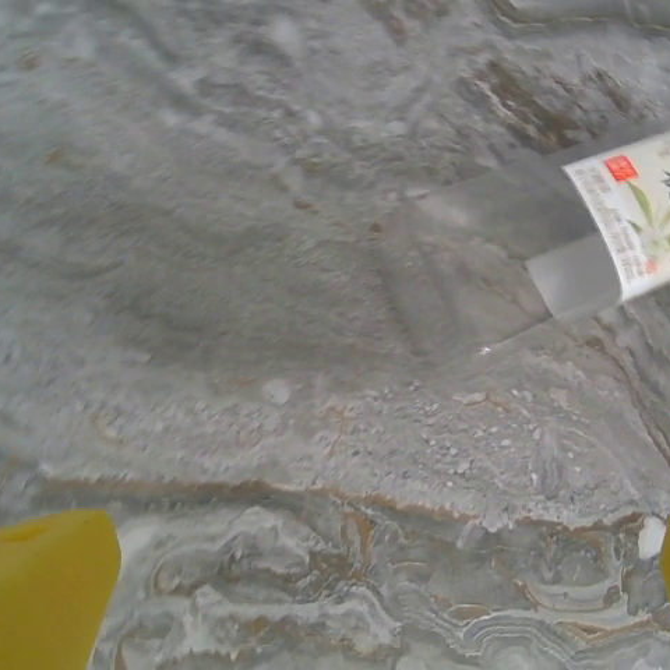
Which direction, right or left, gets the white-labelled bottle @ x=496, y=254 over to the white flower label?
right
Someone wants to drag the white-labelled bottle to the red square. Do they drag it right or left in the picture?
right
